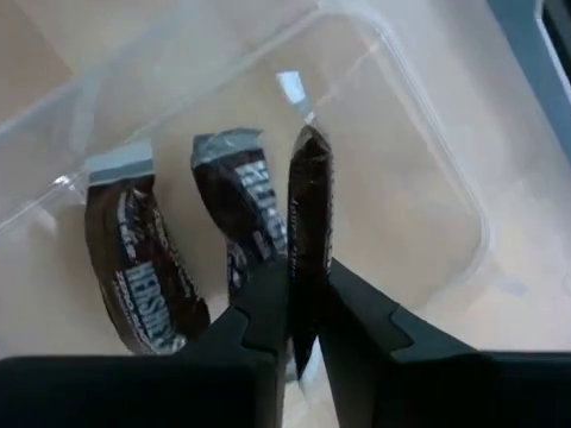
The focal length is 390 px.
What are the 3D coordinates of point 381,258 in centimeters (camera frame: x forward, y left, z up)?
(15.3, -3.7, -1.7)

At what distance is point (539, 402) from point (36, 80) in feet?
0.473

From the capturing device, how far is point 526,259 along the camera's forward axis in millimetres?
170

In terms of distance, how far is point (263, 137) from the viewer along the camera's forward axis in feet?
0.449

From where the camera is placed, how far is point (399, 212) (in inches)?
6.02

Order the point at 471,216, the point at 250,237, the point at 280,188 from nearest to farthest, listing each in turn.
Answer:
the point at 250,237 < the point at 280,188 < the point at 471,216

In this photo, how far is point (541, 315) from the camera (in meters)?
0.175

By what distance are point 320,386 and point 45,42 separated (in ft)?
0.508

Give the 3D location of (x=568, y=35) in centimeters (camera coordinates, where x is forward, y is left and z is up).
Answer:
(13.0, -9.4, 5.9)

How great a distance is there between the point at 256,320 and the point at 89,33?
0.108m

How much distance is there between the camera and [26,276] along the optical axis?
0.123 m

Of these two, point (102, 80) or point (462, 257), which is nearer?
point (102, 80)

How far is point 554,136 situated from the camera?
0.541 ft

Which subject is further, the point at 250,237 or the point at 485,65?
the point at 485,65

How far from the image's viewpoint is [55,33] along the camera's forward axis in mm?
118

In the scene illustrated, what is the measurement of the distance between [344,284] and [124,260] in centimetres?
6.1

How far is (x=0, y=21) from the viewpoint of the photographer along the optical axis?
0.115 metres
